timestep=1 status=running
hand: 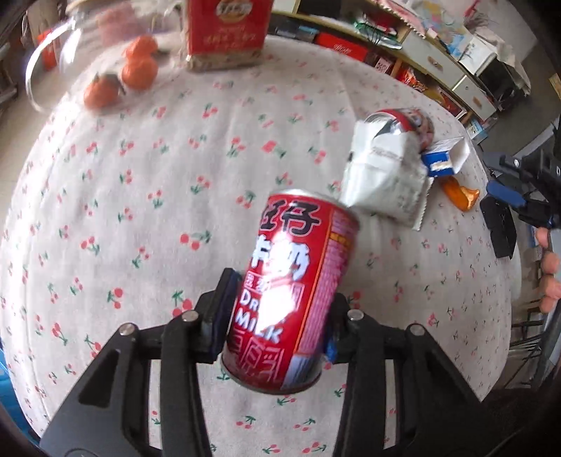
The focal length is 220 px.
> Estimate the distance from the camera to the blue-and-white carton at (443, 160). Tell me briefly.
13.8 cm, roughly.
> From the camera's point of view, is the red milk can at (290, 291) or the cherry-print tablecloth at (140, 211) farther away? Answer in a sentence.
The cherry-print tablecloth is further.
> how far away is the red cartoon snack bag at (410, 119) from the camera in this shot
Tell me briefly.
Close to 14.7 cm.
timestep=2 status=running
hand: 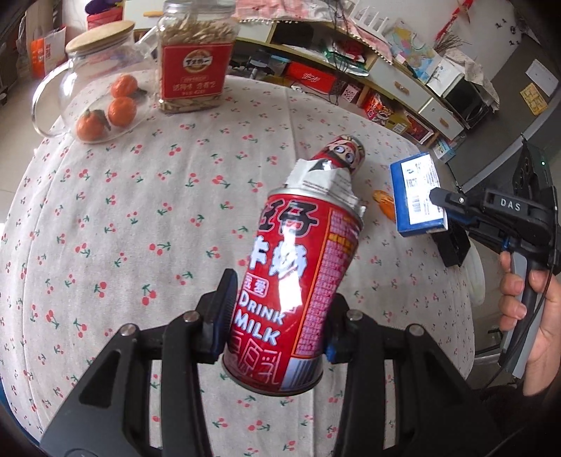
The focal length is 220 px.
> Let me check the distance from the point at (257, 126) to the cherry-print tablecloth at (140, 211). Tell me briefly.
18.0 cm
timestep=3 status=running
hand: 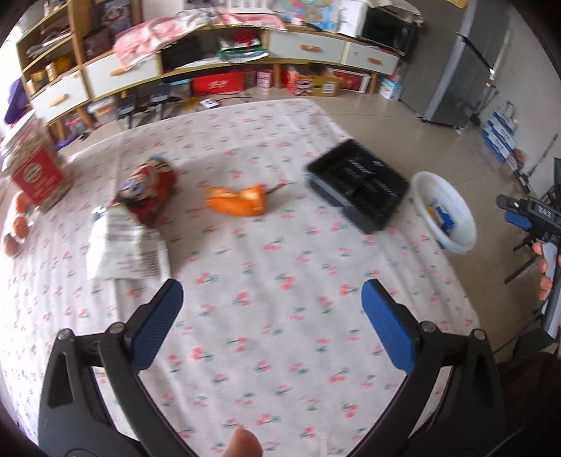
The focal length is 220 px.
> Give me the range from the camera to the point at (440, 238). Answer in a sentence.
Its depth is about 26.7 cm.
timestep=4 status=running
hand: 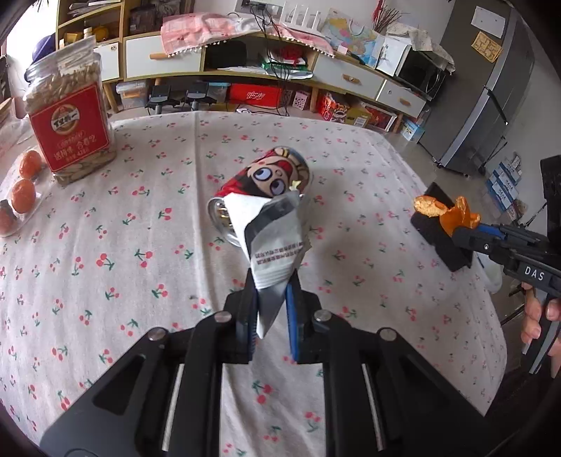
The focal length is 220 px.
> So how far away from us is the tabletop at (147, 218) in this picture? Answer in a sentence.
Its depth is about 16.4 cm.
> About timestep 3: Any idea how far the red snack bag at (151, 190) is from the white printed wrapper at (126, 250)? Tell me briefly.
Straight line: 6.9 cm.
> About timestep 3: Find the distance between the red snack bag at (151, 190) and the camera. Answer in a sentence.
It's roughly 20.4 cm from the lens.
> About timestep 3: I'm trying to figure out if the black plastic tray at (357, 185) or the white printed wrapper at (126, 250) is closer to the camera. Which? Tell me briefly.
The white printed wrapper, it seems.
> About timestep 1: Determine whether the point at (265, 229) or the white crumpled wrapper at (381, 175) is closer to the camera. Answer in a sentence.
That would be the point at (265, 229).
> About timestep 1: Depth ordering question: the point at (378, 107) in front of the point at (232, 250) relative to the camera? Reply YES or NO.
NO
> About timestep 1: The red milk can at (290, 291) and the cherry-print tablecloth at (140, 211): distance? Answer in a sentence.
It comes to 11.2 cm.
